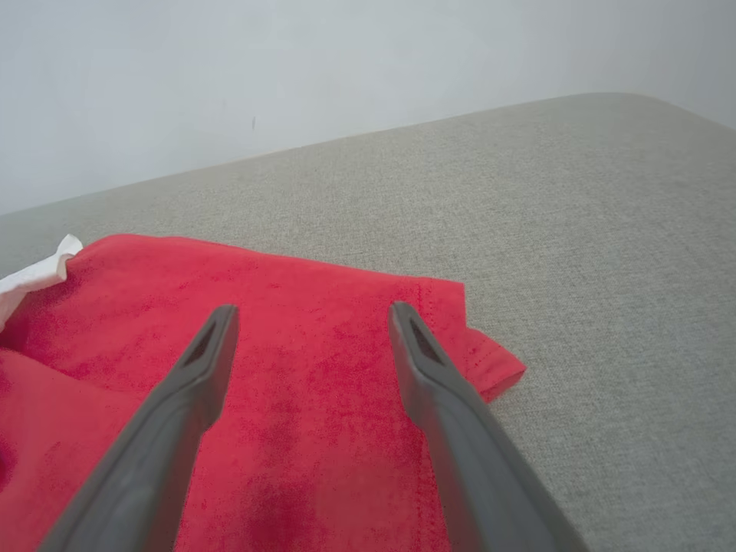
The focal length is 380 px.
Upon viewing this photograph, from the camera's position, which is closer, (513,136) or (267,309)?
(267,309)

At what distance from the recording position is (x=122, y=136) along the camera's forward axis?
1.834ft

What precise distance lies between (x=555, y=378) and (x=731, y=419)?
62 millimetres

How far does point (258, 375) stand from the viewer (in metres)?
0.167

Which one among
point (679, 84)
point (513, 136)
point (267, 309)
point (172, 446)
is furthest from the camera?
point (679, 84)

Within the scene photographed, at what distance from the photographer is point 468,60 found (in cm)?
54.7

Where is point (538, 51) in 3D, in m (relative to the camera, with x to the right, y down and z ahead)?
(0.227, -0.300, 0.547)

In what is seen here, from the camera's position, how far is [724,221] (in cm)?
23.0

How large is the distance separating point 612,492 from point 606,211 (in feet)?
0.553

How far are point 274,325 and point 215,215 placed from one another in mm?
156

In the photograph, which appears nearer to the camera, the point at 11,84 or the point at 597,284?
the point at 597,284

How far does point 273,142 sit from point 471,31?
307 mm

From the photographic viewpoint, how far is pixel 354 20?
50.8 cm

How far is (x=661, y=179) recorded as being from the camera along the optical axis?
270mm

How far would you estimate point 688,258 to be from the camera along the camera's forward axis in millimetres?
208

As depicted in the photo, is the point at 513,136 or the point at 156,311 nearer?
the point at 156,311

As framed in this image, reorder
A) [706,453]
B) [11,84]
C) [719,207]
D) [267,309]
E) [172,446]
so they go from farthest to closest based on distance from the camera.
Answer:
1. [11,84]
2. [719,207]
3. [267,309]
4. [706,453]
5. [172,446]

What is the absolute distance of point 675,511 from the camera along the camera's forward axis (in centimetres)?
12.8

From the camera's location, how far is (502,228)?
0.241 m

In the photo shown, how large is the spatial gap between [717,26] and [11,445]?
0.846 m

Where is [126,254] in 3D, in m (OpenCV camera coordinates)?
(-0.150, -0.014, 0.221)

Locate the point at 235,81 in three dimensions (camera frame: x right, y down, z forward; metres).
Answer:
(-0.188, -0.275, 0.534)

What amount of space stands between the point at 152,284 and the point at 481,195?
0.221 meters
